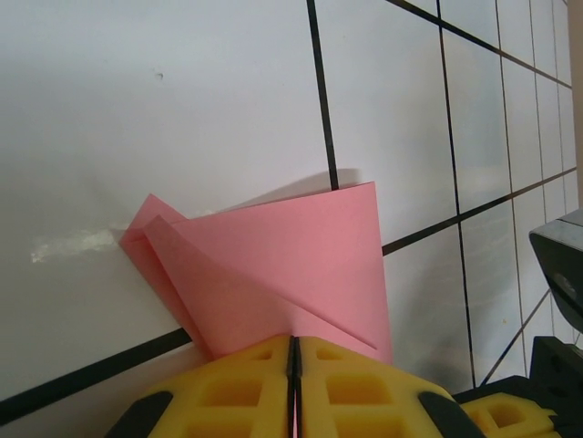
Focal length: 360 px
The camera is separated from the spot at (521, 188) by 27.7cm.
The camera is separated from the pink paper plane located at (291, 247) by 10.3cm.
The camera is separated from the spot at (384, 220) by 13.9cm.
